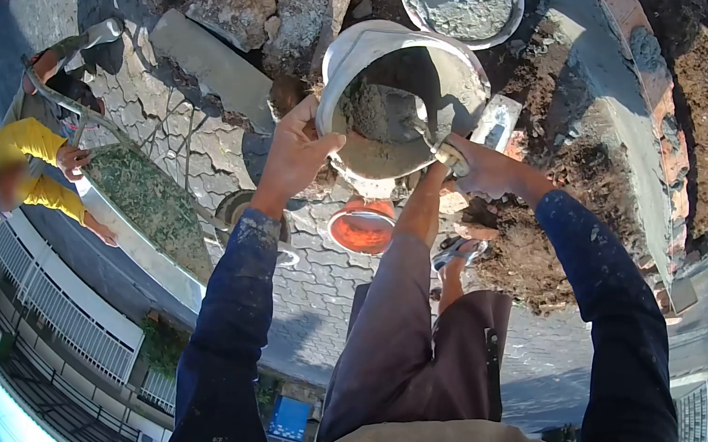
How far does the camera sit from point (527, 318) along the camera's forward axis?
1448 millimetres

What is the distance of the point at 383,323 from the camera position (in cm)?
48.3

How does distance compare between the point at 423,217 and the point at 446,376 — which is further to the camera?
the point at 423,217

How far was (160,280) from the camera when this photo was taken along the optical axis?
3.312 ft

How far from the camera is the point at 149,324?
4576mm

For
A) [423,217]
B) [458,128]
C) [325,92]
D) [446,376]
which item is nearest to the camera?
[325,92]

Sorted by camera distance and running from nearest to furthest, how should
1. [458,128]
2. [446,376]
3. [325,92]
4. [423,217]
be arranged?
1. [325,92]
2. [458,128]
3. [446,376]
4. [423,217]

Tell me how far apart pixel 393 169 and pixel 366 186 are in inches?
11.51

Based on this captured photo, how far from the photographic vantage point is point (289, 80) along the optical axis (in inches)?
25.40

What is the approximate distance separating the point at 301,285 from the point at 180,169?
1006 millimetres

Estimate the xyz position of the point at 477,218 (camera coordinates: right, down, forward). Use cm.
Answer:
(45.7, -0.9, 100.3)

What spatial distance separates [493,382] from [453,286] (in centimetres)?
53.1

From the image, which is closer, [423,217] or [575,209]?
[575,209]

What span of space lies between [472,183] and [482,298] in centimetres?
43.0

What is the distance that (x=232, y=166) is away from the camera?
116.7cm

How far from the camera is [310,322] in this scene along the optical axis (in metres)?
2.279

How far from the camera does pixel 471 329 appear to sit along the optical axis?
0.595m

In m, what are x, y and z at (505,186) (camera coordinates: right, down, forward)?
(0.207, -0.048, 0.357)

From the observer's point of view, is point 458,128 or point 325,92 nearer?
point 325,92

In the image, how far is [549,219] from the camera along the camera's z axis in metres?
0.305

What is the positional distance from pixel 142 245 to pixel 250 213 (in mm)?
1089

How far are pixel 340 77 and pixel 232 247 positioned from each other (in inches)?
8.49

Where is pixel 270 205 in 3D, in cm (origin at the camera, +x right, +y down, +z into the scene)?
(-9.4, -1.8, 31.4)
